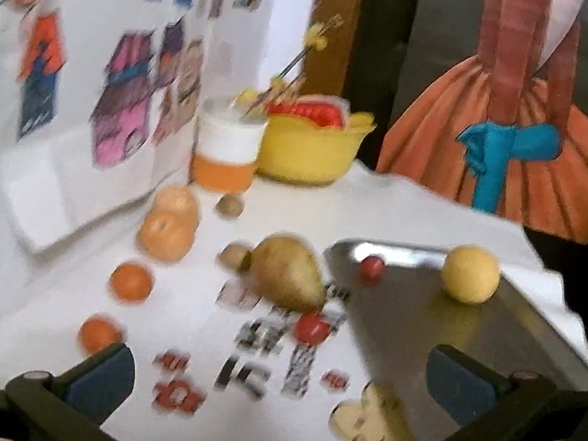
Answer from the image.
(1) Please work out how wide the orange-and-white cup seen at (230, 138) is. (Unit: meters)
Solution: Roughly 0.077 meters.
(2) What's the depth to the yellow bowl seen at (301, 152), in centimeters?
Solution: Roughly 59.7 centimeters.
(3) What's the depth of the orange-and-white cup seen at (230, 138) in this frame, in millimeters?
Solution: Roughly 525 millimeters.
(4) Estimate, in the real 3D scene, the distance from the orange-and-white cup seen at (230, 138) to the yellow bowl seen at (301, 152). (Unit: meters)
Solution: Roughly 0.113 meters.
